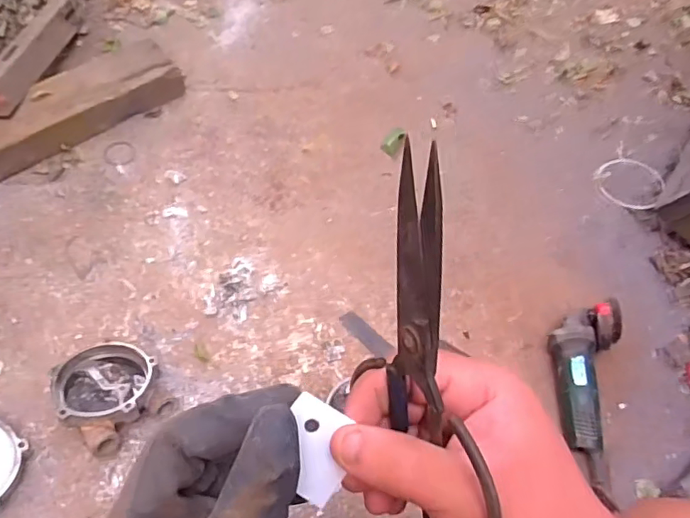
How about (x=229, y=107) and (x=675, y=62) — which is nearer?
(x=229, y=107)

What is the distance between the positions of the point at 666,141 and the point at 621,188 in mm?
233

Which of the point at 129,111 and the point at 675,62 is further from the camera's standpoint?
the point at 675,62

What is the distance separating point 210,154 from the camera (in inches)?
51.71

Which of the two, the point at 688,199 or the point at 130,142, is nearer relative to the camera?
the point at 688,199

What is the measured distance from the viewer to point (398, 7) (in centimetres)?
172.0

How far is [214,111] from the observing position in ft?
4.605

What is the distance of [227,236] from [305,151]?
331 mm

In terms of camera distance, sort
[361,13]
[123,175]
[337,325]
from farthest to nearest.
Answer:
[361,13]
[123,175]
[337,325]

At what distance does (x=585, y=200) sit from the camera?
1.339m

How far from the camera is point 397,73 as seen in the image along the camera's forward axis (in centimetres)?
153.6

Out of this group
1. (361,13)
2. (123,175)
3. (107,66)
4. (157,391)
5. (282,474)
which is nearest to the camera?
(282,474)

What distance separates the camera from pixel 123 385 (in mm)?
933

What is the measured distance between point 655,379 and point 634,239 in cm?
32.9

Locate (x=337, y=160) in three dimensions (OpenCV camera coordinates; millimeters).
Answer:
(-23, -232, 1371)

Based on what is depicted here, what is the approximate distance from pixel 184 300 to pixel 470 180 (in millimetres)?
690

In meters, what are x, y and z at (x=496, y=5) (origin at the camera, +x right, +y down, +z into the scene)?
(0.447, -0.750, 1.772)

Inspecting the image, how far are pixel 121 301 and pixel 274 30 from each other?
929mm

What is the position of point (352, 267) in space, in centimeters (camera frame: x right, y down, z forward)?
(1.2, 2.2, 117.0)

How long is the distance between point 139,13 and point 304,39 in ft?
1.534

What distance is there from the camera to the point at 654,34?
1783mm

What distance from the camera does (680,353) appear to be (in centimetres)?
110.9

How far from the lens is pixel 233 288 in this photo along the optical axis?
3.454 ft
